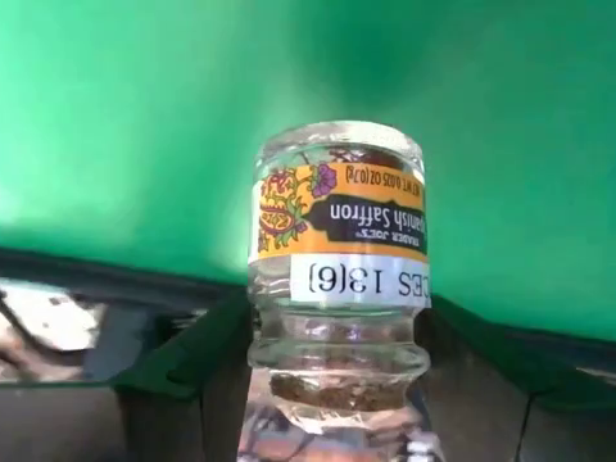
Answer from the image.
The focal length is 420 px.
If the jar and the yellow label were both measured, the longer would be the jar.
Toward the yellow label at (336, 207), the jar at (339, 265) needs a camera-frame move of 0.0 cm to the left, 1.2 cm up and 0.3 cm forward.
